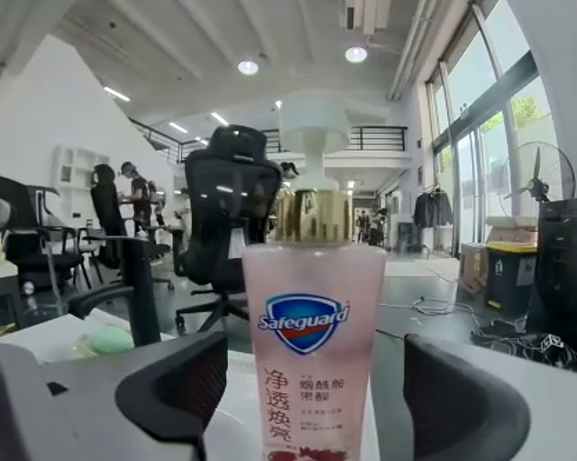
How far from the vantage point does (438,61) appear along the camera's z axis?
11.855ft

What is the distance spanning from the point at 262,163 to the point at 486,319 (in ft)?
6.59

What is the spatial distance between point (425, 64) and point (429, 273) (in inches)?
207.11

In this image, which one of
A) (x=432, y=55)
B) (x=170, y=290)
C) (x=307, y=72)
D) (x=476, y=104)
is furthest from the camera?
(x=307, y=72)

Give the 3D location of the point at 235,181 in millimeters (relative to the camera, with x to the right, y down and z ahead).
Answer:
(-283, -259, 1094)

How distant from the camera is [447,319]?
50.62 inches

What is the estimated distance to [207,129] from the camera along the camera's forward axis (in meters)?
7.94

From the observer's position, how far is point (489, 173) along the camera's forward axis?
2.53m

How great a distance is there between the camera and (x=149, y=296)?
273 mm

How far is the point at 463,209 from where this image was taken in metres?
3.45

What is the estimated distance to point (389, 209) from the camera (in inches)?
268.73

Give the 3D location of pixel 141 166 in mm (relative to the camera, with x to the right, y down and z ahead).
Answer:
(-3504, -1517, 4440)

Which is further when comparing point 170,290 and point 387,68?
point 387,68

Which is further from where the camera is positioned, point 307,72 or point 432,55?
point 307,72

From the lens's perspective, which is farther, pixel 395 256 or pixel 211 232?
pixel 395 256

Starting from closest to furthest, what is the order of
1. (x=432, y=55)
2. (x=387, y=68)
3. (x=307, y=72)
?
(x=432, y=55), (x=387, y=68), (x=307, y=72)

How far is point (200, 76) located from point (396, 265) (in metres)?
8.73

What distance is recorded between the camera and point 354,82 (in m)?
6.03

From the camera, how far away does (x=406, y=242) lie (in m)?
5.55

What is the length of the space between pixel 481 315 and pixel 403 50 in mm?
6243

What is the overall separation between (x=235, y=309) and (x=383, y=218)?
656.1 cm

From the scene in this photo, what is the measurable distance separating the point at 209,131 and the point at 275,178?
8397mm

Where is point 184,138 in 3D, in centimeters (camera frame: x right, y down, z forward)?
(-454.3, -393.6, 834.0)
